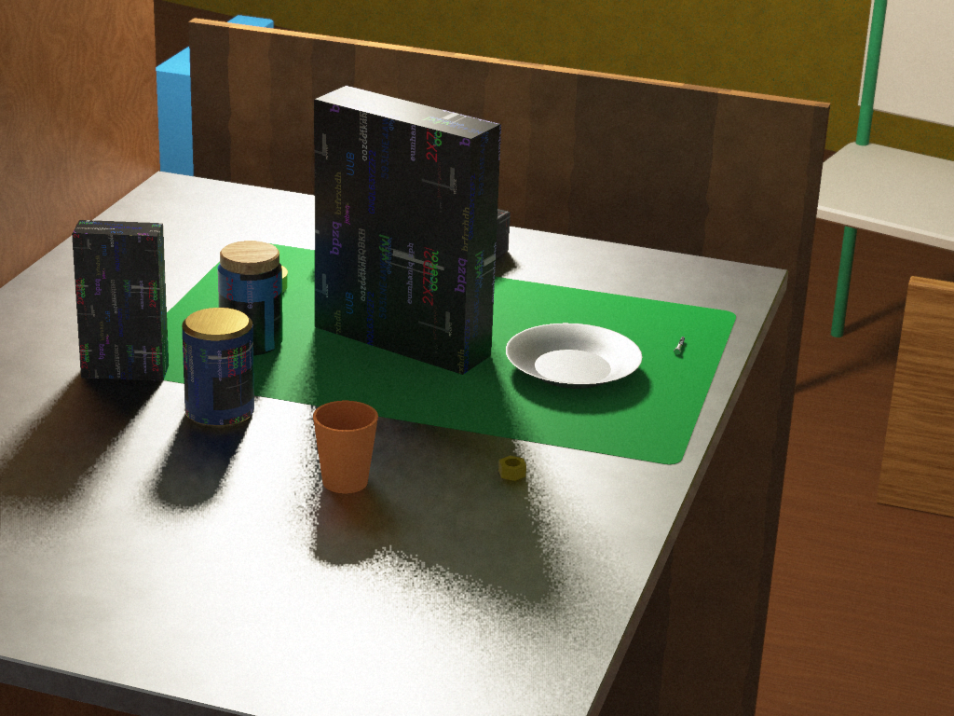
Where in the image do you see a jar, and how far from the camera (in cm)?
[253, 289], 216.0 cm

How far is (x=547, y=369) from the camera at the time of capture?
7.183ft

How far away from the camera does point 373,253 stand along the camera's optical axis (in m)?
2.184

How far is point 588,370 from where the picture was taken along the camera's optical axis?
219.1cm

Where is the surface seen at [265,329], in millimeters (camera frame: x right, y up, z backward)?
(-240, 32, -2189)

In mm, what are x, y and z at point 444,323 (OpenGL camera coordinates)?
(-36, 39, -2164)

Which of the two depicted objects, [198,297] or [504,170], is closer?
[198,297]

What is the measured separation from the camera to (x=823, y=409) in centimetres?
404.3

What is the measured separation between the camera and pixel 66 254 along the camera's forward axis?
244.0 cm

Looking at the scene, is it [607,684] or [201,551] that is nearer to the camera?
[607,684]

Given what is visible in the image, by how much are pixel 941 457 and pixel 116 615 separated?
2235 millimetres

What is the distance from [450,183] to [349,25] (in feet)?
13.780

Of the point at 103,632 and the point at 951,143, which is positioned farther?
the point at 951,143

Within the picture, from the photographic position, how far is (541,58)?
19.186ft

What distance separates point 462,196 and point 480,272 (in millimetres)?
103

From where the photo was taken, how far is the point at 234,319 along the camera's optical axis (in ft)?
6.677

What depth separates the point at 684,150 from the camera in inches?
102.28

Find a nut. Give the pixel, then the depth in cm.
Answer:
[512, 468], 196.7 cm

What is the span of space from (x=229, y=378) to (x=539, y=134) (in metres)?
0.792
